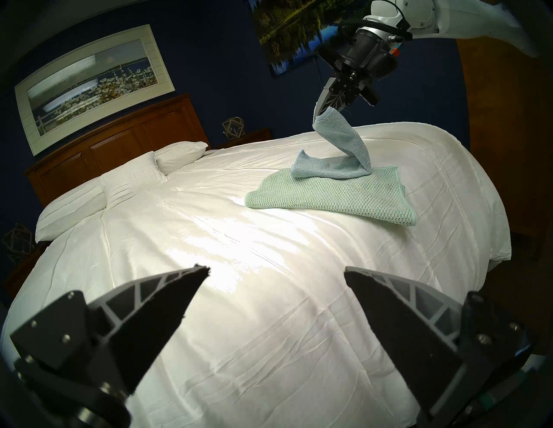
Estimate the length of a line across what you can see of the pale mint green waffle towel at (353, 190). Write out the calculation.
True size ≈ 27.0 cm
Edges: (263, 180), (404, 196)
Apparent size = √((404 - 263)² + (196 - 180)²) = 142 px
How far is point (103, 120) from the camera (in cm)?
156.4
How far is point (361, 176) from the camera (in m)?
0.370
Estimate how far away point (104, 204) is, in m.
1.092
